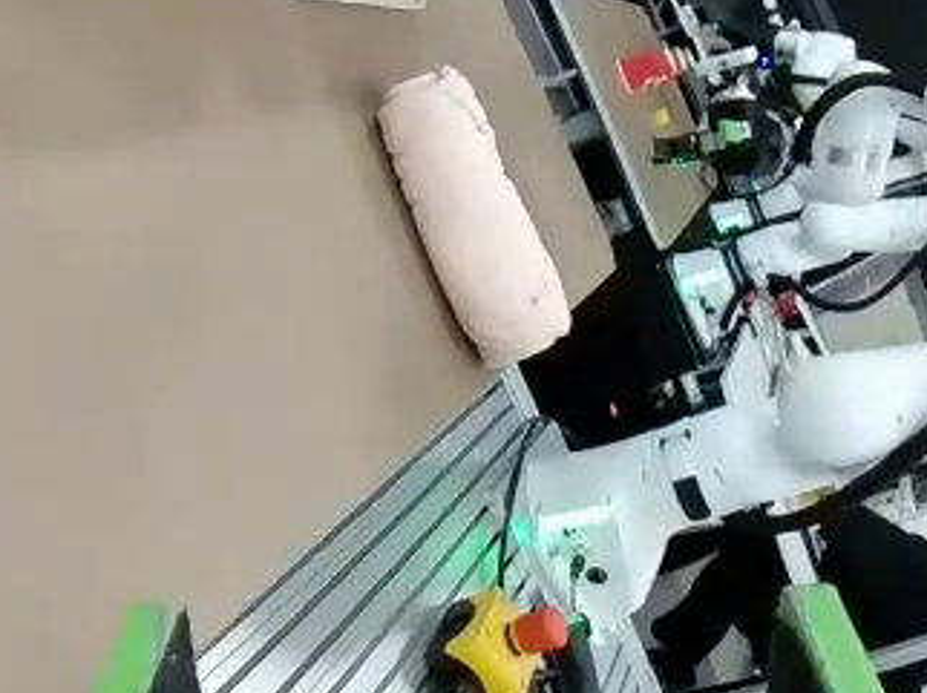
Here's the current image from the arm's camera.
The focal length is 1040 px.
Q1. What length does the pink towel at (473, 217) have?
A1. In real life, the pink towel at (473, 217) is about 210 mm long.

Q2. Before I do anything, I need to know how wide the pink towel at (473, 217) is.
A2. A grasp on the pink towel at (473, 217) requires a jaw opening of about 78 mm.

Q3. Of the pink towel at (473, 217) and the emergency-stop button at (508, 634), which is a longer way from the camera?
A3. As for the pink towel at (473, 217) and the emergency-stop button at (508, 634), the farther away is the emergency-stop button.

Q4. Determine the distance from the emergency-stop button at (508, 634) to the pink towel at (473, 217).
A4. From the emergency-stop button at (508, 634) to the pink towel at (473, 217) it is 347 mm.

